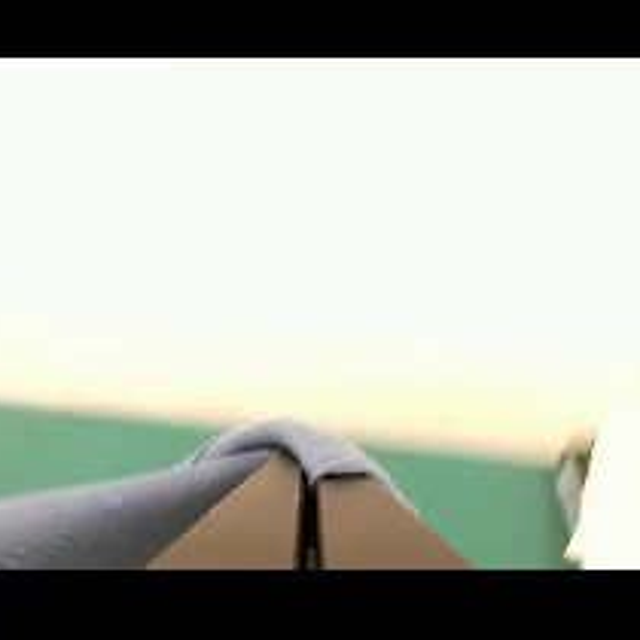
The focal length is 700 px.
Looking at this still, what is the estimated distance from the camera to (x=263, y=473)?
140 mm

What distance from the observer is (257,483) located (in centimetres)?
13.4

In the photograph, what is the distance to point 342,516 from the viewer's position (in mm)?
120

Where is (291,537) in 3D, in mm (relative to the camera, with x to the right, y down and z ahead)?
(-5, 35, 112)

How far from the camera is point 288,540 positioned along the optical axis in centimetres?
11.1

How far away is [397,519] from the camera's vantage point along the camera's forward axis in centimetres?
11.8

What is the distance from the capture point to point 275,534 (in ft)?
0.371

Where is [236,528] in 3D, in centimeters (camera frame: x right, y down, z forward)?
(-1.4, 3.5, 11.4)

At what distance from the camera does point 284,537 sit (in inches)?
4.39

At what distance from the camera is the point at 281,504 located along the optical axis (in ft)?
0.410

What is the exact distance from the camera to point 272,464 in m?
0.146
